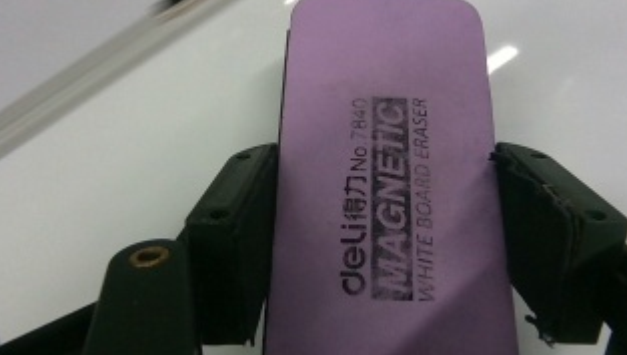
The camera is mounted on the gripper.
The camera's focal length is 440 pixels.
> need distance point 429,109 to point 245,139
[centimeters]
Approximately 7.2 cm
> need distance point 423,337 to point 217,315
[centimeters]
Approximately 3.6 cm
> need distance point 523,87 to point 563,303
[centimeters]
Approximately 8.4 cm
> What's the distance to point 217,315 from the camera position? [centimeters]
Approximately 7.5 cm
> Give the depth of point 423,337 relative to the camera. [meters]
Approximately 0.077 m
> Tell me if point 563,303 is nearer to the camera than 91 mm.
Yep
